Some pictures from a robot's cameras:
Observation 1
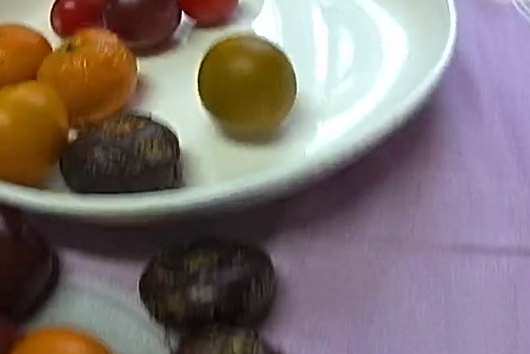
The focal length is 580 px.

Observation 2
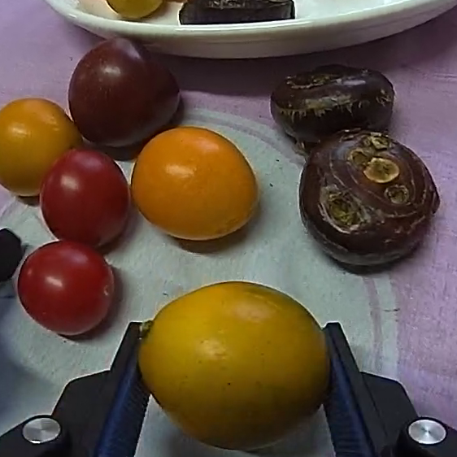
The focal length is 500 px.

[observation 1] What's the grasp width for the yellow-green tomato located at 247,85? I'd say 1.6 inches.
